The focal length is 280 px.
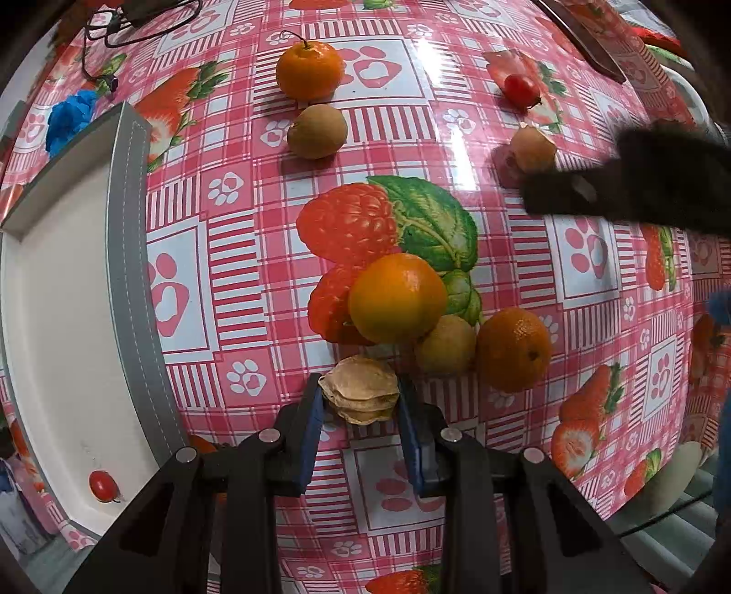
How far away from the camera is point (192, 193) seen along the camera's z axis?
0.387 ft

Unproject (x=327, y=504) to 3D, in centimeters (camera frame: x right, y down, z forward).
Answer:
(-1.7, 10.5, 12.7)

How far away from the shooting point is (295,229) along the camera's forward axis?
0.121 meters

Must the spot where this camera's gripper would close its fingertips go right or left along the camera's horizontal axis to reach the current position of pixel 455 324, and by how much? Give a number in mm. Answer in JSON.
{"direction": "right", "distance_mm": 40}

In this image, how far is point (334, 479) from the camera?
127 mm

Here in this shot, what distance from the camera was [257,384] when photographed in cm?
12.3

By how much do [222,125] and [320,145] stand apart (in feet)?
0.221

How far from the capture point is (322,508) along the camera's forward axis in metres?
0.127

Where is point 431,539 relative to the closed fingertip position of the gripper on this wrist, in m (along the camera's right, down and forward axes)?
(0.046, 0.110, 0.000)

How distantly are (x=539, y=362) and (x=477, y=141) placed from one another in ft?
0.384

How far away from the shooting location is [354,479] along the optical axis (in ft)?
0.418

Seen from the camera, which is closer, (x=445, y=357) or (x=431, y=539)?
(x=445, y=357)

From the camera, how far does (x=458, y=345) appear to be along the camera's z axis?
10.8cm

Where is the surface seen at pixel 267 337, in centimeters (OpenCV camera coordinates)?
(-4.1, 1.2, 12.3)

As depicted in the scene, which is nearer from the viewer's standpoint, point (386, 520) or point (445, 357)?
point (445, 357)

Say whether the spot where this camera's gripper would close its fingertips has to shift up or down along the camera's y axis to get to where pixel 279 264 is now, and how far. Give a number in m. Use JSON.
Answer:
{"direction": "up", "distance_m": 0.056}

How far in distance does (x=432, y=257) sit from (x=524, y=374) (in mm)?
66

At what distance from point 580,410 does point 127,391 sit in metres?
0.248

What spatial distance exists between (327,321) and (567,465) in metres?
0.187

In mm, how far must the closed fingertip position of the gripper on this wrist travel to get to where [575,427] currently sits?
147

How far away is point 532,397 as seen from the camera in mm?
129

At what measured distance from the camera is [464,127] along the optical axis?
0.401 feet

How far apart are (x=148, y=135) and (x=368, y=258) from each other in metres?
0.160

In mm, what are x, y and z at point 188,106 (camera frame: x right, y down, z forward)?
(-105, -127, 115)
